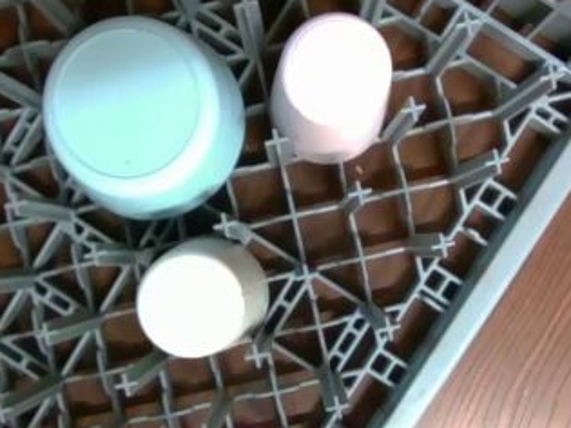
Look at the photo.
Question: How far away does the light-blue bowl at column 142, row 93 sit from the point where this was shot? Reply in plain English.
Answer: 318 millimetres, roughly.

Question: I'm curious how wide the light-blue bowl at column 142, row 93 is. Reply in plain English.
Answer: It measures about 112 millimetres.

